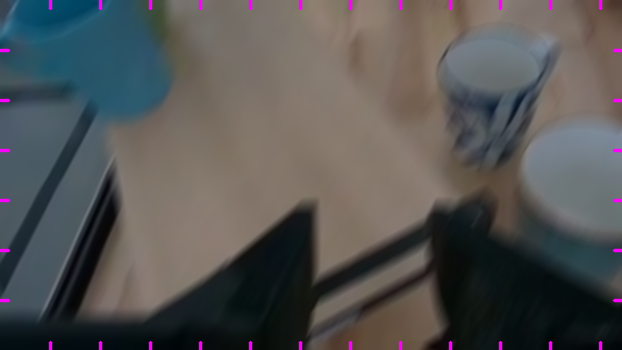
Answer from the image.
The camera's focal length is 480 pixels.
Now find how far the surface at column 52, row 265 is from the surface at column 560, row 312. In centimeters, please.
174.0 centimetres
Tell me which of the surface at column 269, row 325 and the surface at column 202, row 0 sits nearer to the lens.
the surface at column 269, row 325
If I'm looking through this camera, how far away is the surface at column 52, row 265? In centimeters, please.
155.8 centimetres
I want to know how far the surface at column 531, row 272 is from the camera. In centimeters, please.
7.1 centimetres
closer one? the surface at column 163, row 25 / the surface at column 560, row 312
the surface at column 560, row 312
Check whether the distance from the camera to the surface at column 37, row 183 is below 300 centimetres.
yep
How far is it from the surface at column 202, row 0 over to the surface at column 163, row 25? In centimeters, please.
5.3 centimetres
